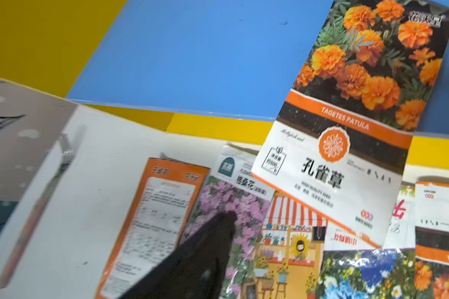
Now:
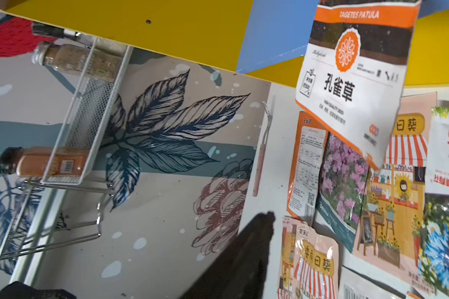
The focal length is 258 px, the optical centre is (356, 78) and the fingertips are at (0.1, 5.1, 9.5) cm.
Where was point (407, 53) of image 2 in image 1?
[399, 165]
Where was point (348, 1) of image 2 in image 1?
[331, 101]
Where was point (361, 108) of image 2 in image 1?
[351, 196]
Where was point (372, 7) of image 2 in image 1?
[361, 118]
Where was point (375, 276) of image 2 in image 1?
out of view
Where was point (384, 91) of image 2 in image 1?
[376, 187]
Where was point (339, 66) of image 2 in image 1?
[324, 156]
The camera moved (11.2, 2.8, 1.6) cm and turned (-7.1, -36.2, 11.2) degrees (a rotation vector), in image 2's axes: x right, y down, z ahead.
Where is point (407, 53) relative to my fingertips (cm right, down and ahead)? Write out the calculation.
In image 1: (399, 165)
Lens distortion: small
Without the rotation = (399, 165) rotated by (7.1, 36.2, -11.2) degrees = (635, 125)
Parallax in x = 635 - 407 = 228 px
Pixels from centre = 635 - 356 = 279 px
Depth = (focal length * move right - pixels from centre * move ahead) / parallax = (258 * 11.2 - 279 * 1.6) / 228 = (2889.6 - 446.4) / 228 = 2443.2 / 228 = 10.7 cm
Right of the camera = (x - centre x) * depth / focal length = (407 - 356) * 10.7 / 258 = 2.1 cm
Down from the camera = (y - centre y) * depth / focal length = (53 - 78) * 10.7 / 258 = -1.0 cm
From the fingertips = (right, down, depth) - fingertips = (2.1, -1.0, 10.7) - (0.1, 5.1, 9.5) = (2.0, -6.1, 1.2) cm
Between the fingers? no
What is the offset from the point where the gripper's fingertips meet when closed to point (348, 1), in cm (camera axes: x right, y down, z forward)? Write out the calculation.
In image 1: (331, 101)
Lens distortion: small
Without the rotation = (331, 101) rotated by (7.1, 36.2, -11.2) degrees = (510, 56)
Parallax in x = 510 - 348 = 162 px
Pixels from centre = 510 - 356 = 154 px
Depth = (focal length * move right - pixels from centre * move ahead) / parallax = (258 * 11.2 - 154 * 1.6) / 162 = (2889.6 - 246.4) / 162 = 2643.2 / 162 = 16.3 cm
Right of the camera: about -0.5 cm
Down from the camera: about -4.5 cm
From the fingertips = (right, down, depth) - fingertips = (-0.5, -4.5, 16.3) - (0.1, 5.1, 9.5) = (-0.6, -9.6, 6.8) cm
Between the fingers? no
